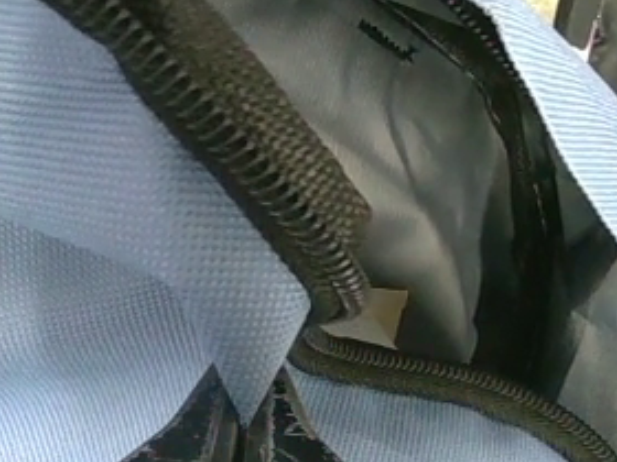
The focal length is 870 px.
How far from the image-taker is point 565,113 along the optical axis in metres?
0.17

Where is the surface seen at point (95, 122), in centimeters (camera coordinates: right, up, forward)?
(-3.4, 1.7, 13.7)

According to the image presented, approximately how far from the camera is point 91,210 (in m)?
0.14

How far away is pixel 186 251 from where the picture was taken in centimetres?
13.6

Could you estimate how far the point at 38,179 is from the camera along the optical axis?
0.15 meters

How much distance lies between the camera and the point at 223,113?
0.12 m

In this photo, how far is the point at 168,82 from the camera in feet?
0.40

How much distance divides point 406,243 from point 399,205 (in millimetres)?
11

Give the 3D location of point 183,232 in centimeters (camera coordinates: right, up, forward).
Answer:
(-2.0, 0.0, 13.5)

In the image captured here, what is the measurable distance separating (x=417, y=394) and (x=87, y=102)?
0.309 feet

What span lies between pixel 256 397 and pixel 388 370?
0.209ft

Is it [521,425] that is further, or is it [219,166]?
[521,425]

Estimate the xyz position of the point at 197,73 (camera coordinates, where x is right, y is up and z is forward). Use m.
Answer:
(-0.015, 0.022, 0.120)

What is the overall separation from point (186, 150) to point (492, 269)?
15.3 centimetres

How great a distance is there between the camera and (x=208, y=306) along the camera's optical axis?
0.445ft

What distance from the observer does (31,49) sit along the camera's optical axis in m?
0.14

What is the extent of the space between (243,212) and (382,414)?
0.07 meters

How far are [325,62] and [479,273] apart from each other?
0.08 m

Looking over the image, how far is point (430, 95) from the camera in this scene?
24.8 cm
